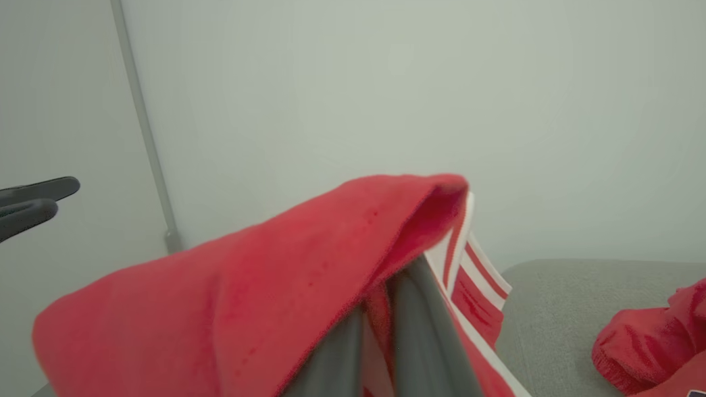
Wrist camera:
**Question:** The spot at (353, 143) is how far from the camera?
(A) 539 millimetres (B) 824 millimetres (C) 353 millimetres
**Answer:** B

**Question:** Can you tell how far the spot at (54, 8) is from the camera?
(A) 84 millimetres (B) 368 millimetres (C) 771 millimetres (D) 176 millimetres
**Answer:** C

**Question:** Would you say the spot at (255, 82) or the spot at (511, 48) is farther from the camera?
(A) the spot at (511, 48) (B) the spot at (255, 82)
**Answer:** B

